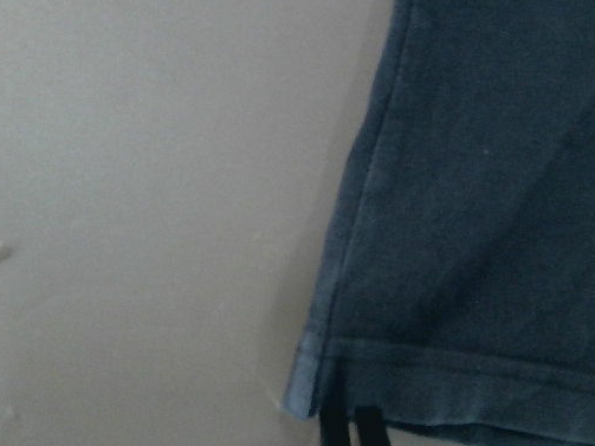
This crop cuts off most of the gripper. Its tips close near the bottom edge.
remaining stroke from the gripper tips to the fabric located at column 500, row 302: 0.008 m
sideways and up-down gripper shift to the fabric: right: 0.044 m, then up: 0.038 m
